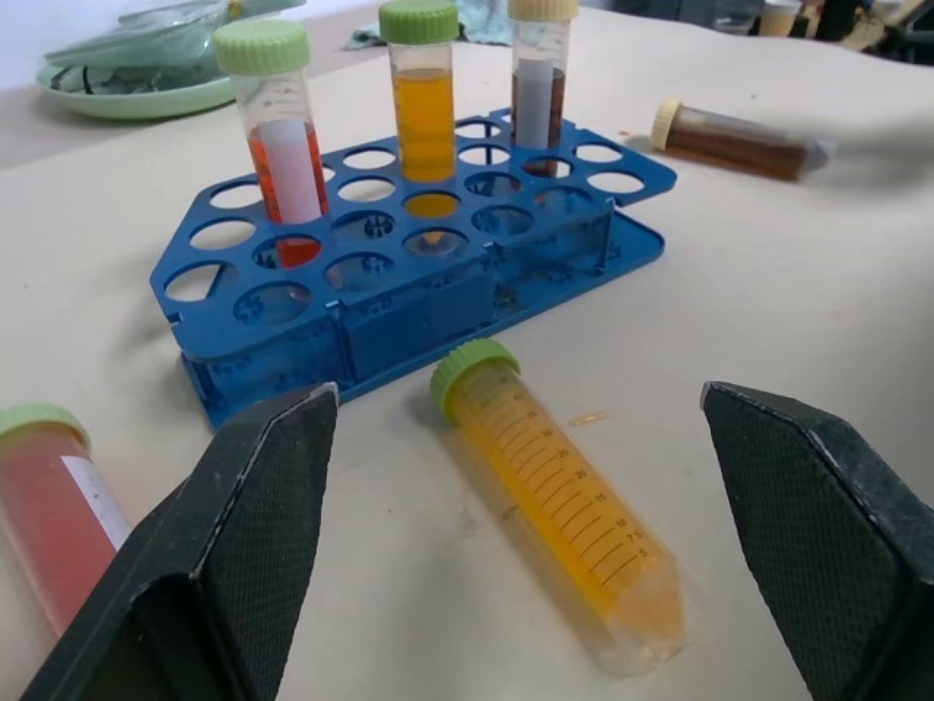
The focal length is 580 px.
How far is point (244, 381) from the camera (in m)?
0.22
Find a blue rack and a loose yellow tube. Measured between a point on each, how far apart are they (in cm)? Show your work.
Blue rack: pixel (425, 279), depth ≈ 21.7 cm
Loose yellow tube: pixel (562, 498), depth ≈ 16.5 cm
Gap in the image plane ≈ 8.2 cm
Depth gap = 21.7 - 16.5 = 5.2 cm
Straight-line distance = √(gap in the image plane² + depth gap²) = √(8.2² + 5.2²) = 9.7 cm
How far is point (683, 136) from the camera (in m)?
0.39
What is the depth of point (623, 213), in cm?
32.7
